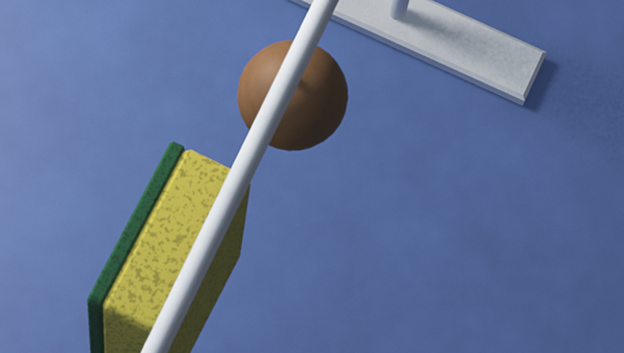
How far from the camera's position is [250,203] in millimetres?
1451

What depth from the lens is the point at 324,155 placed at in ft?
4.79

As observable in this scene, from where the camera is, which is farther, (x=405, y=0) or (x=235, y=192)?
(x=405, y=0)

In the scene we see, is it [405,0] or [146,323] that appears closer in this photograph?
[146,323]

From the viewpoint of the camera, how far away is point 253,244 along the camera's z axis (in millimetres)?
1445

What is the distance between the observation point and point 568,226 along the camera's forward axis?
57.38 inches

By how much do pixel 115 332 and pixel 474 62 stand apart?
462 mm

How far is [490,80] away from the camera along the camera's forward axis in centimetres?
146.5

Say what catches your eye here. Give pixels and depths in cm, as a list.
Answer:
- ball [307, 102]: 105.7 cm

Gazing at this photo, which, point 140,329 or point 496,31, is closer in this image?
point 140,329

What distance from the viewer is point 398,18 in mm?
1468

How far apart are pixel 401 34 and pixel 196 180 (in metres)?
0.45

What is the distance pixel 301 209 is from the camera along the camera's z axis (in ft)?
4.76

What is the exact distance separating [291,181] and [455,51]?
111mm

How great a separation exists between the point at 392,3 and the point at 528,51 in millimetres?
77

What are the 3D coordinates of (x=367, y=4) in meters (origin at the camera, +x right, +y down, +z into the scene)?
(0.029, -0.090, 1.473)

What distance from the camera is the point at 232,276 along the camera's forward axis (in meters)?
1.44

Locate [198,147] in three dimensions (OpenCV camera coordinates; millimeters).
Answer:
(-59, -15, 1458)
